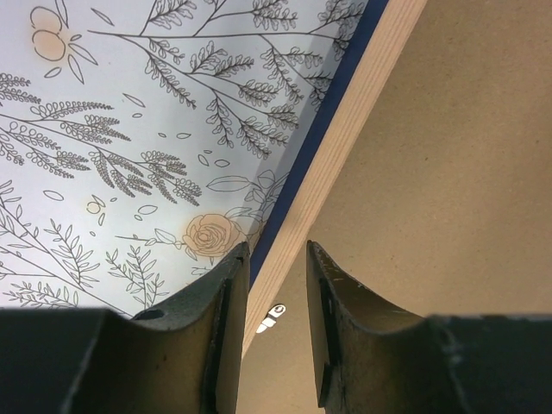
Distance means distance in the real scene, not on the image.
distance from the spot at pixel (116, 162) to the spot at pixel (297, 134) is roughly 8.3 cm
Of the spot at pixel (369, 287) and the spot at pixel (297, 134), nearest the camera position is the spot at pixel (297, 134).
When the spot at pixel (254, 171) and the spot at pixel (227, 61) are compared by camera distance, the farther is the spot at pixel (254, 171).
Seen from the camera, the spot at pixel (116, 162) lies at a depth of 14.8 cm.
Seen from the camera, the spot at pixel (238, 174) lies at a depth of 16.4 cm.
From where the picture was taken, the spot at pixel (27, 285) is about 16.4 cm away.
